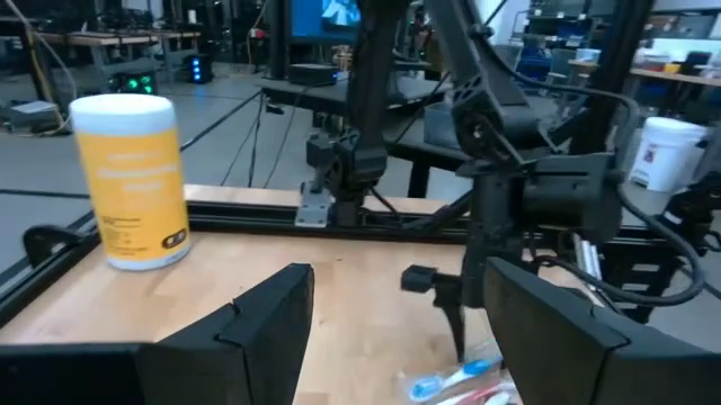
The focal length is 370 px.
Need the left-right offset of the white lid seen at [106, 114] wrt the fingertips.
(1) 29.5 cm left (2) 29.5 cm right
(1)

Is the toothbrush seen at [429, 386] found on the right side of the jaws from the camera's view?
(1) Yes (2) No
(1)

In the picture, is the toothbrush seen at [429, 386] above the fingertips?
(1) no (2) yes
(1)

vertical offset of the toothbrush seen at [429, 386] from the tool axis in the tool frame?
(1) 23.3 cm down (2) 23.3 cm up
(1)

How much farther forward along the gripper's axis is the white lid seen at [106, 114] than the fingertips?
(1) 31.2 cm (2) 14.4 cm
(1)

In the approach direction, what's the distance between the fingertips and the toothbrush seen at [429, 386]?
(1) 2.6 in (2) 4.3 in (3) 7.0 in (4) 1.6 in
(3)

